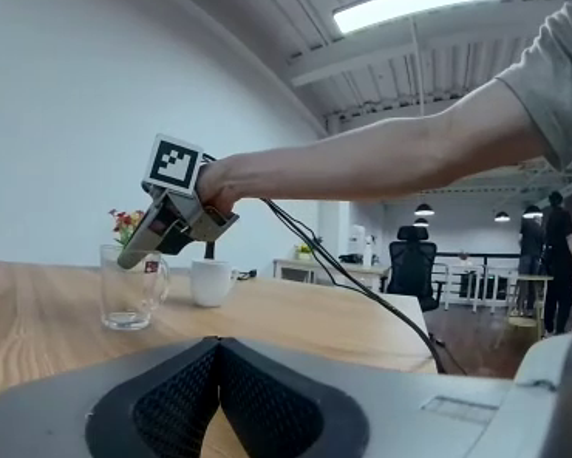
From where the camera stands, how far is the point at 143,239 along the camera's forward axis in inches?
10.32

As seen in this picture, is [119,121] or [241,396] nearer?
[241,396]

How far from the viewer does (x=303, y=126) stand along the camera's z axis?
290.3 centimetres

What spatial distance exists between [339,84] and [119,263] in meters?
3.414

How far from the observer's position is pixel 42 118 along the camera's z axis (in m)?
0.601

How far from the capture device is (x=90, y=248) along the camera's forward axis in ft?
2.860

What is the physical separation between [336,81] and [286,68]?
30.25 inches

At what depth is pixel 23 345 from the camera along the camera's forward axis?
0.367ft

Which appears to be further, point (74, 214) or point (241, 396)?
point (74, 214)

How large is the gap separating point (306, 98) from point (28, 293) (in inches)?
127.92

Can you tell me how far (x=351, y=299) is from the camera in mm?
620

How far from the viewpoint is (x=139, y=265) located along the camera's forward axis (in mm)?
223

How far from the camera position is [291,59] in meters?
2.385

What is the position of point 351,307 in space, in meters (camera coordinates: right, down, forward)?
(0.149, 0.170, 0.527)

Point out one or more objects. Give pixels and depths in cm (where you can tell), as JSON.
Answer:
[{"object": "glass cup", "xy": [127, 288]}, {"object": "white mug", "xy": [209, 282], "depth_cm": 38.3}]

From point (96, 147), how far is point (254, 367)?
128.0 cm

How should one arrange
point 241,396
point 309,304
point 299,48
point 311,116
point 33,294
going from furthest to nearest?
point 311,116 > point 299,48 > point 309,304 > point 33,294 > point 241,396

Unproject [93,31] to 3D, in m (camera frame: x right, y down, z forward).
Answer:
(-0.952, -1.104, 0.720)
